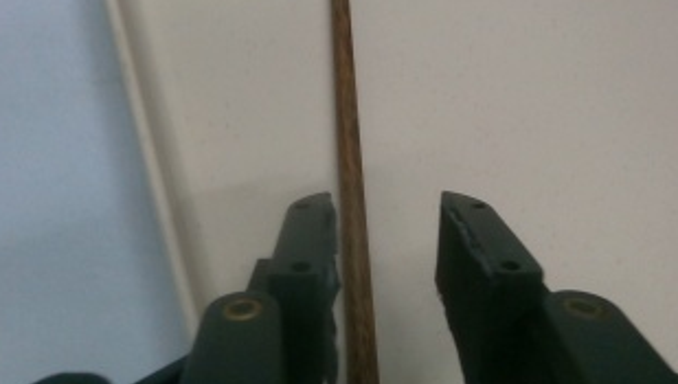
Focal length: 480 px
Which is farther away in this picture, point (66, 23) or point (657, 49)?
Point (657, 49)

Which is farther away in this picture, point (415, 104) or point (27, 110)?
Point (415, 104)

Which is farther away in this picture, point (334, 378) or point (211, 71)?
Point (211, 71)

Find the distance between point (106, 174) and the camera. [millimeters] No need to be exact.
114 mm

